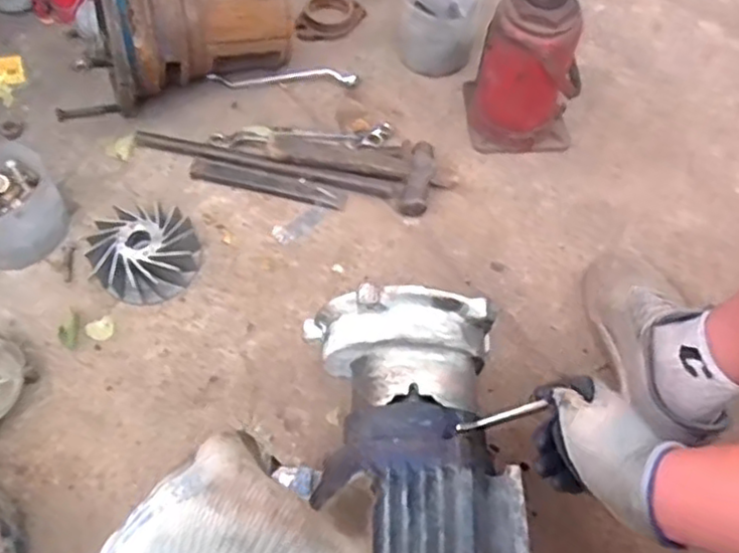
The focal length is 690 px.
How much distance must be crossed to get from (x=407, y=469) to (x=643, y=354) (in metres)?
0.320

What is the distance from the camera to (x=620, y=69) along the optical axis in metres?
1.168

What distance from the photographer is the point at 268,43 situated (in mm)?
1043

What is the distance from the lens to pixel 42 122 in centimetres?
108.5

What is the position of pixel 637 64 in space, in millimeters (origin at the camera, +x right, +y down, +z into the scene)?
(455, -360, 1178)

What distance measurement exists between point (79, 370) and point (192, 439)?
176 mm

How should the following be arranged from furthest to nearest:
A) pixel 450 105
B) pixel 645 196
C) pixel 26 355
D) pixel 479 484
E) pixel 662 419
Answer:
pixel 450 105
pixel 645 196
pixel 26 355
pixel 662 419
pixel 479 484

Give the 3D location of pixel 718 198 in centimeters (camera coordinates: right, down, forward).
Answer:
(51.2, -11.5, 101.9)

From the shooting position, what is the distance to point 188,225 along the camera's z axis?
0.947m

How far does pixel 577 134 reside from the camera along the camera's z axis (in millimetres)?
1092

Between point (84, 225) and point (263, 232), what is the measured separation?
0.257 meters

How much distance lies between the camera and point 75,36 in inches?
45.96

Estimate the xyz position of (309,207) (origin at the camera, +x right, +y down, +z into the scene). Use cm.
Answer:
(-8.6, -10.0, 100.2)

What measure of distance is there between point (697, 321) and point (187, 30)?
0.763m

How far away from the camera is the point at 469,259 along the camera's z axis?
3.143ft

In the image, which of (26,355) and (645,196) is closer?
(26,355)

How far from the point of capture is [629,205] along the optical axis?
1.017 m

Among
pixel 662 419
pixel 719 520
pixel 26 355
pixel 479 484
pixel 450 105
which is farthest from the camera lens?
pixel 450 105

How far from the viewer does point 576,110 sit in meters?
1.121

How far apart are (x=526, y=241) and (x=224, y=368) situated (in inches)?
17.74

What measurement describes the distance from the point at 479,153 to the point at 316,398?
45.7 centimetres

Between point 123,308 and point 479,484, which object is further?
point 123,308
